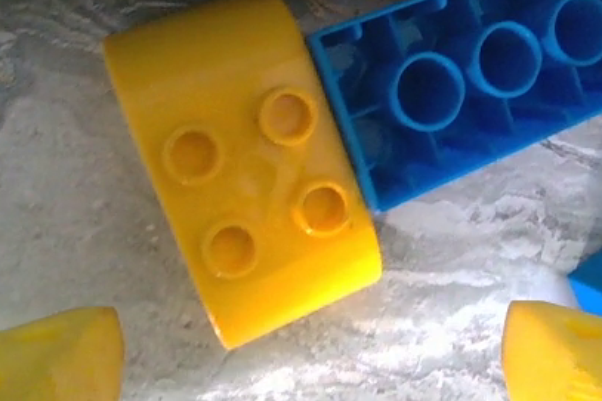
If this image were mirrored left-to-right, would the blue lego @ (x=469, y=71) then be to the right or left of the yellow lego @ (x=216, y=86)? left
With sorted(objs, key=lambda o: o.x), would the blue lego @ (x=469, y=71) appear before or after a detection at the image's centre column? after
